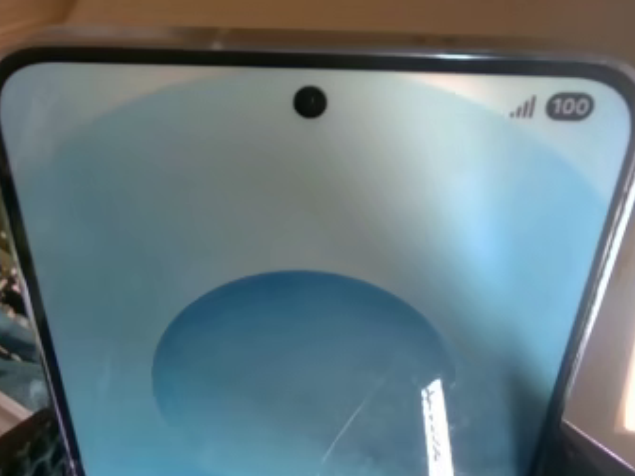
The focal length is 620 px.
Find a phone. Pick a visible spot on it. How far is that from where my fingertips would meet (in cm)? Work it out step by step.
Where the fingertips would meet: at (298, 442), depth ≈ 9.5 cm
Phone: at (318, 223), depth ≈ 7.1 cm
Ahead = object depth − fingertip depth = 7.1 − 9.5 = -2.4 cm
Right of the fingertips ≈ 0.3 cm
Down from the fingertips ≈ -3.4 cm
Distance = √(ahead² + right² + down²) = √((-2.4)² + 0.3² + (-3.4)²) = 4.2 cm
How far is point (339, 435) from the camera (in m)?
0.084
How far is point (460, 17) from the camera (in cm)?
83.5
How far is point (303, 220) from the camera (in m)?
0.071
